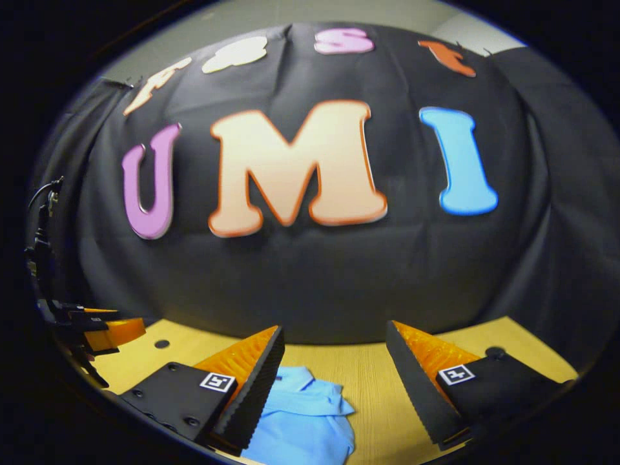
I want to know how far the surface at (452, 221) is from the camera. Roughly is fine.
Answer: 14 inches
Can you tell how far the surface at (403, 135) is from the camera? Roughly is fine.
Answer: 14 inches
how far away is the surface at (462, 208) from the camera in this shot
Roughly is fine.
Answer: 14 inches
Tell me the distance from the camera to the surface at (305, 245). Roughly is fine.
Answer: 15 inches
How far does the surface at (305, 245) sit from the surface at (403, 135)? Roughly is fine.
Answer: 13 inches
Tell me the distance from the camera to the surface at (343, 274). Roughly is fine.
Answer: 15 inches
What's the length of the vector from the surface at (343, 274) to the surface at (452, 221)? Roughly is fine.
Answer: 10 inches
